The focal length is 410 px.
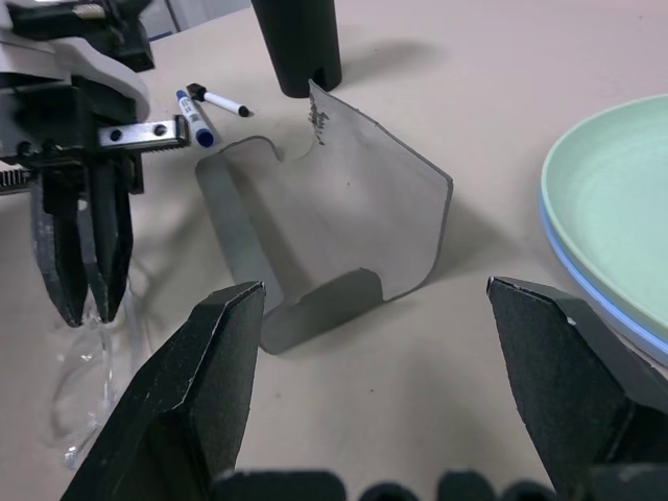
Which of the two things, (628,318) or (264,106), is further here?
(264,106)

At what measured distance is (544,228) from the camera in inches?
8.00

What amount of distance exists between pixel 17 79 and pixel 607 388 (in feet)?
0.71

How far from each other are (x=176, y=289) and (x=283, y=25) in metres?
0.21

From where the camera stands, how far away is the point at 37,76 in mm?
163

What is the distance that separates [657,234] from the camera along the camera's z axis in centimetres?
19.1

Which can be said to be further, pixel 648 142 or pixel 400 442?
pixel 648 142

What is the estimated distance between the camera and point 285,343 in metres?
0.18

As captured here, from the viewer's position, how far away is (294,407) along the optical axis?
0.17 m

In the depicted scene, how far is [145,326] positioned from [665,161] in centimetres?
29.0

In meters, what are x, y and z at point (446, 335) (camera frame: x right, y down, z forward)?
(0.050, 0.036, 0.175)

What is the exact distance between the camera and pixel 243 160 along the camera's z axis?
0.918ft

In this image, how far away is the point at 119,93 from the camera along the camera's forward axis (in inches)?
7.87

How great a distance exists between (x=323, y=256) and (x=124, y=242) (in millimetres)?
95

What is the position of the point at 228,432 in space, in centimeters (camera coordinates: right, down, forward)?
(-1.8, 3.3, 7.4)

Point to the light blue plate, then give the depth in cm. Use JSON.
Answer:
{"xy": [578, 268], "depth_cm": 16.5}

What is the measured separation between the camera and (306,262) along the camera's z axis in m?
0.20

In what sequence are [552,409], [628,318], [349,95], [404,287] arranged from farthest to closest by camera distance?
[349,95], [404,287], [628,318], [552,409]
